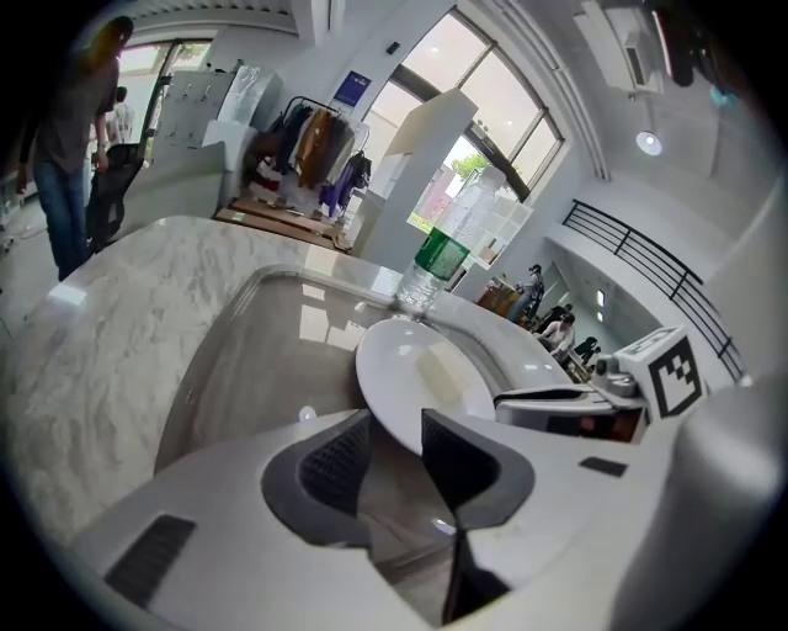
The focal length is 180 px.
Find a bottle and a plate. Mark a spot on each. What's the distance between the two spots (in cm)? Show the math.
Bottle: pixel (452, 237), depth ≈ 22.3 cm
Plate: pixel (395, 388), depth ≈ 15.2 cm
Offset in the image plane ≈ 17.9 cm
Depth offset = 22.3 - 15.2 = 7.1 cm
Distance = √(offset in the image plane² + depth offset²) = √(17.9² + 7.1²) = 19.3 cm
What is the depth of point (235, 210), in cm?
130.3
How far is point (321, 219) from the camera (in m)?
2.049
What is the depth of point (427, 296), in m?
0.267
